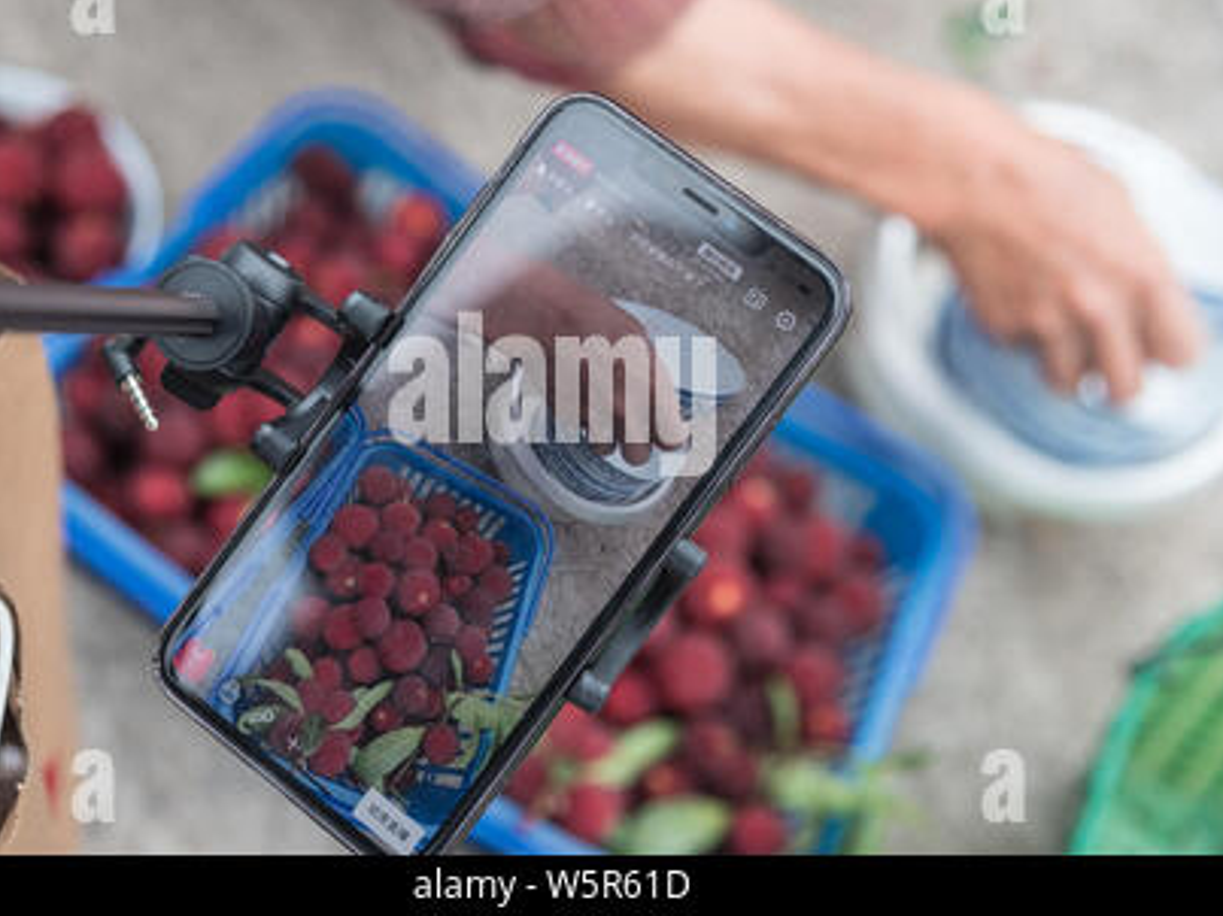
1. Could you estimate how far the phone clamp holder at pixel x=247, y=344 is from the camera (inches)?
The phone clamp holder at pixel x=247, y=344 sits about 17 in away.
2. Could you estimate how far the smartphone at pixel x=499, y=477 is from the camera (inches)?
The smartphone at pixel x=499, y=477 sits about 19 in away.
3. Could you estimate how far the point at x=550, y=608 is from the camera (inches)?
The point at x=550, y=608 sits about 19 in away.
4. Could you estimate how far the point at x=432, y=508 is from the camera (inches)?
The point at x=432, y=508 sits about 19 in away.
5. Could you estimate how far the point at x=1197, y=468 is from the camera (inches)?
The point at x=1197, y=468 sits about 27 in away.
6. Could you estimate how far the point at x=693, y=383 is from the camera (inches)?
The point at x=693, y=383 sits about 19 in away.
